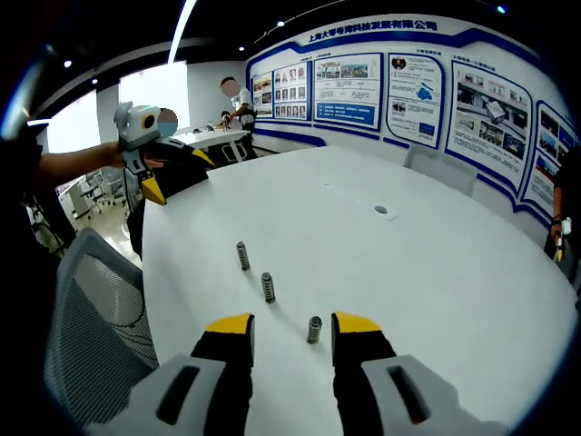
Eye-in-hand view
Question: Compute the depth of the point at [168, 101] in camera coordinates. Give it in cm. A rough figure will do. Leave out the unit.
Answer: 294

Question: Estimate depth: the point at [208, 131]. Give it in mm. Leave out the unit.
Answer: 2896

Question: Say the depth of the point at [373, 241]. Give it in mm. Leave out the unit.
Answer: 393

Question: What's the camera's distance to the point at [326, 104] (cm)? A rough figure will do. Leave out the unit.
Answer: 241

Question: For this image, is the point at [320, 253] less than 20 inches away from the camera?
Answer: Yes

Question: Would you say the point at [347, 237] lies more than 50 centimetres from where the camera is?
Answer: No

